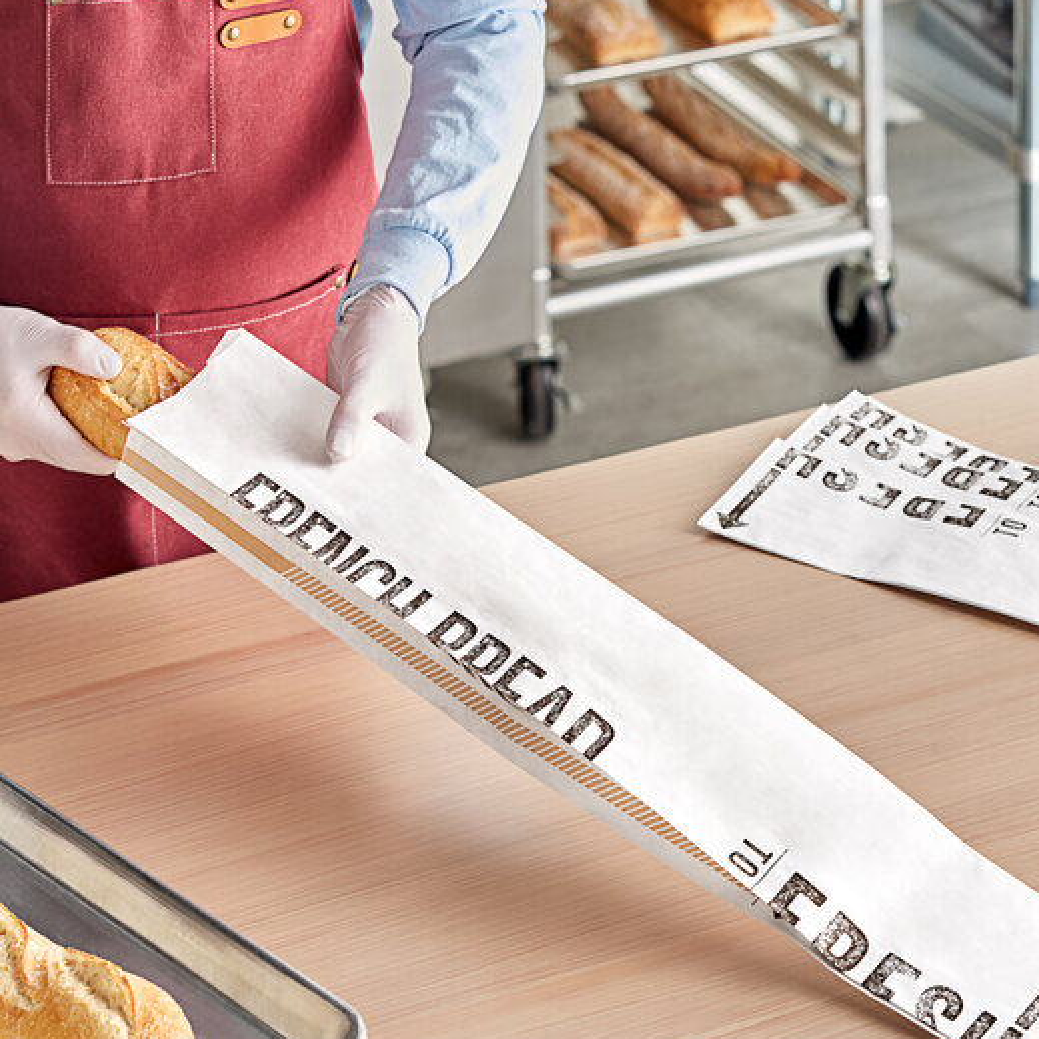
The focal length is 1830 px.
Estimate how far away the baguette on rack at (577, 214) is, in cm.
316.6
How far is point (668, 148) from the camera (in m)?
3.316
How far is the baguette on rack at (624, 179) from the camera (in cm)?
323.6
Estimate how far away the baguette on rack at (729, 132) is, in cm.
336.8
